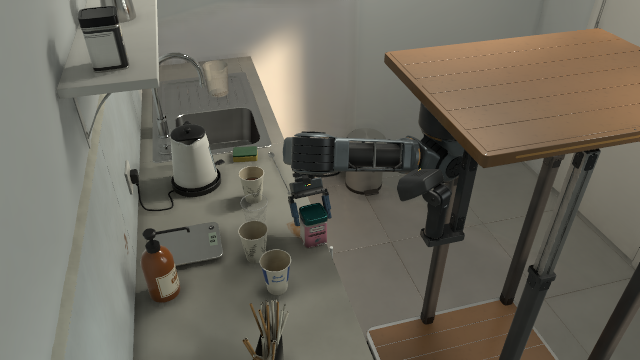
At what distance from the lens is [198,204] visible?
1758 mm

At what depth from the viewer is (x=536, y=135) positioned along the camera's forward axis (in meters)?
1.095

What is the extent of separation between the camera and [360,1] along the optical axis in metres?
2.811

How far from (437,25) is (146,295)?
2372mm

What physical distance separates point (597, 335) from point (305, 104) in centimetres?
200.0

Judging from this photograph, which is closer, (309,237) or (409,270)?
(309,237)

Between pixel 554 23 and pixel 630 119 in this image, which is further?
pixel 554 23

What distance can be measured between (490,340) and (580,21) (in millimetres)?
1898

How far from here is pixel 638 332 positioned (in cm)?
240.5

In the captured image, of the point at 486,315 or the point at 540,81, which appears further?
the point at 486,315

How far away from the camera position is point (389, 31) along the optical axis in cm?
296.4

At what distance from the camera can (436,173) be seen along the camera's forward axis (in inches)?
46.02

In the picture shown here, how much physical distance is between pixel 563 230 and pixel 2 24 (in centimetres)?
129.2

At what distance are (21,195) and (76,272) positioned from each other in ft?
0.733

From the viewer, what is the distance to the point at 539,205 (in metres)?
1.994

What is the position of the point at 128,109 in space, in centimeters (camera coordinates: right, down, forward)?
(-73.2, -27.0, 190.5)

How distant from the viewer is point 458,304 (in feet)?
8.343

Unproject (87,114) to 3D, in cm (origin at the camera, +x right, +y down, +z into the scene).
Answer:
(-59.1, -16.7, 126.8)

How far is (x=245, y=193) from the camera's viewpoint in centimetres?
174.0

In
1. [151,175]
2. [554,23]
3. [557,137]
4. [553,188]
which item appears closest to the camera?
[557,137]

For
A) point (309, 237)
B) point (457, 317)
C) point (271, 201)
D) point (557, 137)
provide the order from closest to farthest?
point (557, 137)
point (309, 237)
point (271, 201)
point (457, 317)

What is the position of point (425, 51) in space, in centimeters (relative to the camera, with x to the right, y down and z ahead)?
(31.3, -38.2, 148.0)

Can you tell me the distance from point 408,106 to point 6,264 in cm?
290.3
